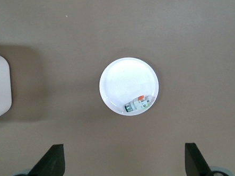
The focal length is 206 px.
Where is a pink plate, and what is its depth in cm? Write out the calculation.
Pixel: (121, 78)
Endpoints: (99, 86), (158, 86)
Apparent span = 158 - 99 = 59 px
Physical span: about 18.6 cm
Distance = focal length * physical span / apparent span = 206 * 18.6 / 59 = 64.9 cm
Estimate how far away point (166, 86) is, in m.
0.654
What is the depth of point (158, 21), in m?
0.627
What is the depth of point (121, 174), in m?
0.701
